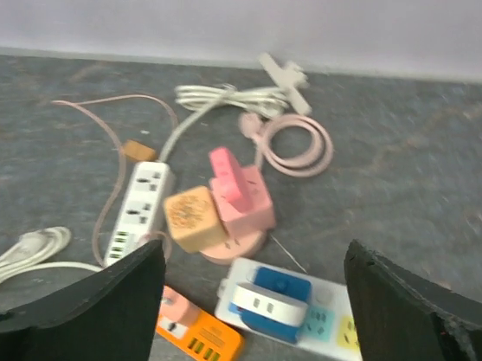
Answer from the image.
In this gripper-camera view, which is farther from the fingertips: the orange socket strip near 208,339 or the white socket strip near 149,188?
The white socket strip.
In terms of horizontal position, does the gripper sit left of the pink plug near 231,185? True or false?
False.
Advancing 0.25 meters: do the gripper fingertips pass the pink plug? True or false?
True.
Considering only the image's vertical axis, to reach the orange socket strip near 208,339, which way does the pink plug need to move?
Down.
